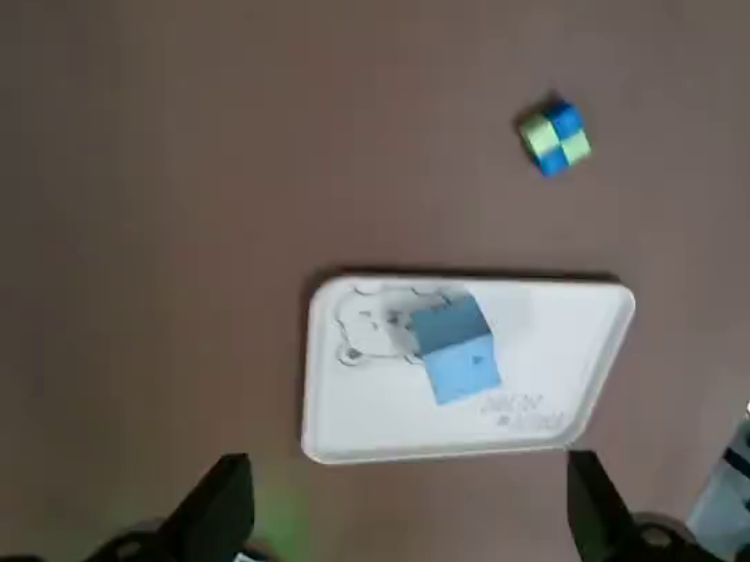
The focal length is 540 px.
- Relative to the gripper, how far over to the left or right is the blue block at column 450, row 344? (in cm) Answer in JSON. Count right as positive.
- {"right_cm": 1.3}
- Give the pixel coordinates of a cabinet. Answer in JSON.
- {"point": null}
